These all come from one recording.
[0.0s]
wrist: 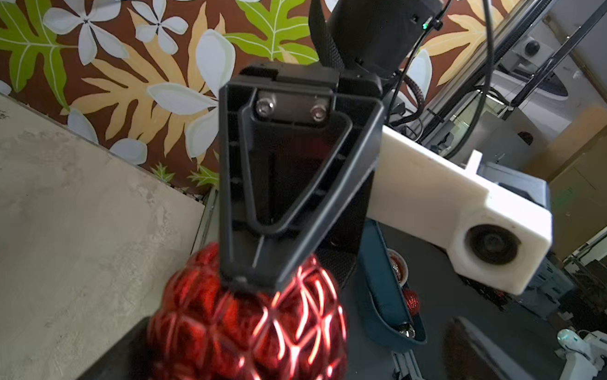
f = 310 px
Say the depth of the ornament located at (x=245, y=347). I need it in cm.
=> It's roughly 7.0 cm from the lens.
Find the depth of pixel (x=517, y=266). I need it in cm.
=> About 13.2 cm from the camera.
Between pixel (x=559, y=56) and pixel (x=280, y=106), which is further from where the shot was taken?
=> Pixel (x=559, y=56) sits farther back.
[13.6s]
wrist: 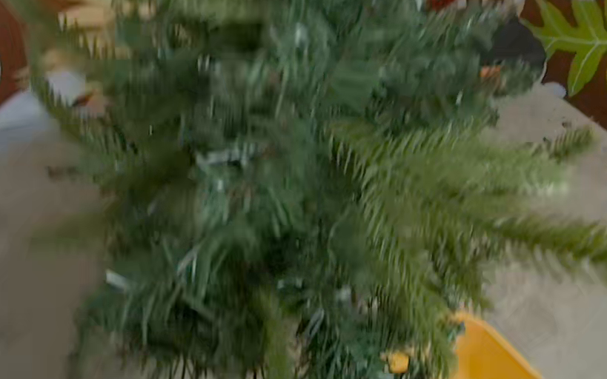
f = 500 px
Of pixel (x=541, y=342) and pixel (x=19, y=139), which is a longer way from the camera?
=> Farther: pixel (x=19, y=139)
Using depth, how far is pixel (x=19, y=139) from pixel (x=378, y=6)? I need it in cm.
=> About 49.7 cm apart.
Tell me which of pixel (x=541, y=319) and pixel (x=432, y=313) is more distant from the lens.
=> Pixel (x=541, y=319) sits farther back.
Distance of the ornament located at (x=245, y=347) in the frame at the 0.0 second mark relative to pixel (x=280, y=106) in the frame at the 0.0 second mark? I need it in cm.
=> Straight line: 8.2 cm.
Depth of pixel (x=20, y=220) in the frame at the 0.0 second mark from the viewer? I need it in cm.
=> Roughly 42.4 cm.
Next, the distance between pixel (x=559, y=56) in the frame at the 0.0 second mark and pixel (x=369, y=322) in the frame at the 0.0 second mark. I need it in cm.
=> Approximately 59.1 cm.
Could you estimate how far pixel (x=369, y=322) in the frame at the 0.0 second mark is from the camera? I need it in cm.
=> 72.0 cm, roughly.
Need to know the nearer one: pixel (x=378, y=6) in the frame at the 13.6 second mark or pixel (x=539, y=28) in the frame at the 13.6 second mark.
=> Looks like pixel (x=378, y=6) in the frame at the 13.6 second mark.
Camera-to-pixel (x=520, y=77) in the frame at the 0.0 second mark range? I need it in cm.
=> Estimated at 58.8 cm.
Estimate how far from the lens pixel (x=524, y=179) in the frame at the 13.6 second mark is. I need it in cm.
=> Approximately 19.0 cm.
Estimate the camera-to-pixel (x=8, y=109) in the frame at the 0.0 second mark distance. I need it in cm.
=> 52.2 cm or so.
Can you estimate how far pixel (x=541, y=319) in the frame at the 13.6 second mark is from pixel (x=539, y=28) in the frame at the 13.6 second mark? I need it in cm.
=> My estimate is 50.5 cm.
